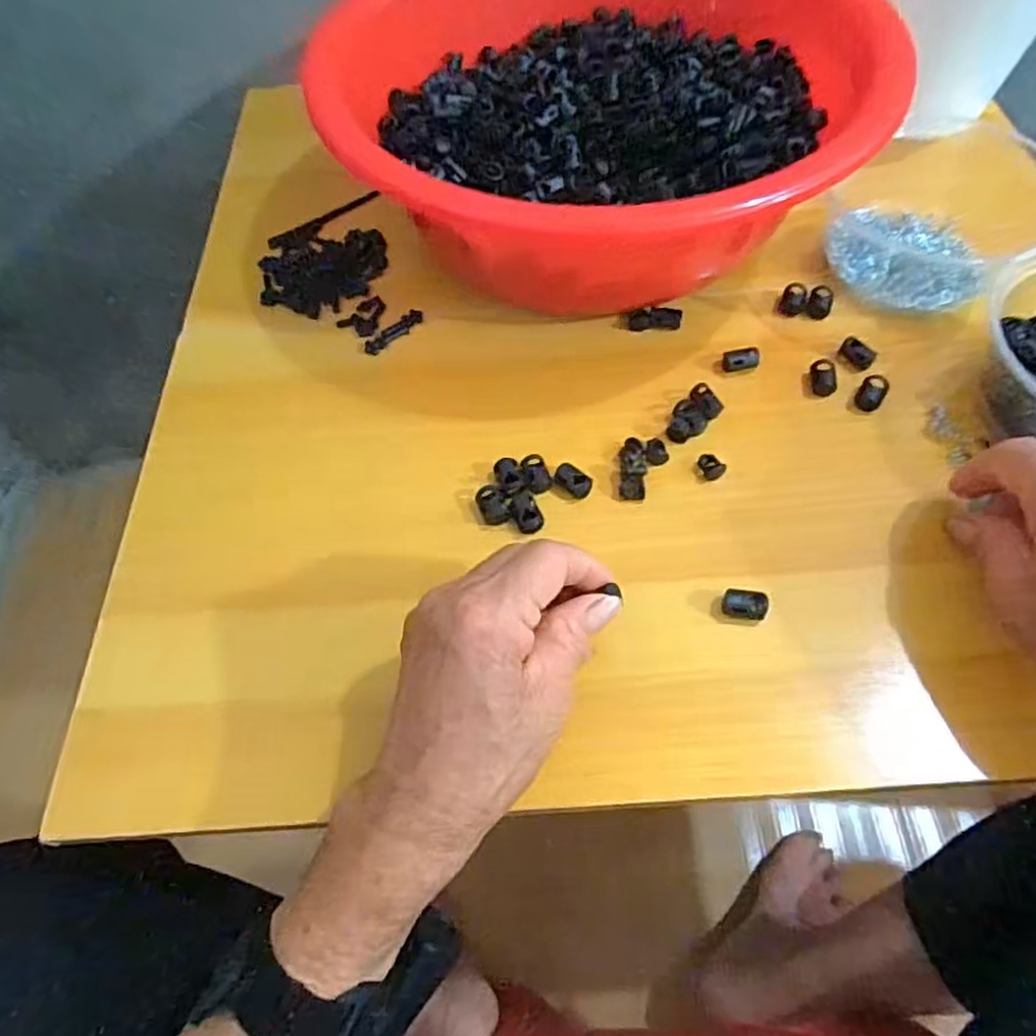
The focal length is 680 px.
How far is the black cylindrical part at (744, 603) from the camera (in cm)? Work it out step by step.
Edges: (720, 601), (768, 608)
Actual span ~ 2.3 cm
Span in the image = sqrt((768 - 720)**2 + (608 - 601)**2) = 49 px
Depth = focal length * actual span / span in the image = 680 * 2.3 / 49 = 31.9 cm
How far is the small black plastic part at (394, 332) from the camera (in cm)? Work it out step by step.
Edges: (364, 352), (423, 313)
Actual span ~ 4.5 cm
Span in the image = sqrt((423 - 364)**2 + (352 - 313)**2) = 71 px
Depth = focal length * actual span / span in the image = 680 * 4.5 / 71 = 43.1 cm
